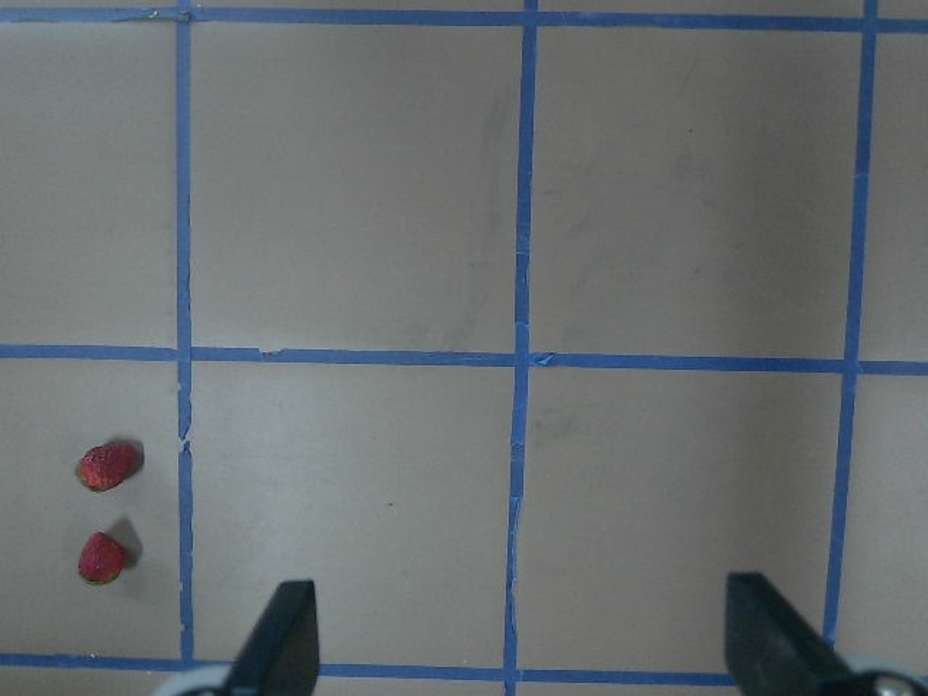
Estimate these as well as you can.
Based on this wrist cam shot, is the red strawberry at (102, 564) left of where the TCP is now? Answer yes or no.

Yes.

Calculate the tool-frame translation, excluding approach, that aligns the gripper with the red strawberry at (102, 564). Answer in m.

0.270 left, 0.124 down

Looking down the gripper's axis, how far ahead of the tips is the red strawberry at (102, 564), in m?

0.295

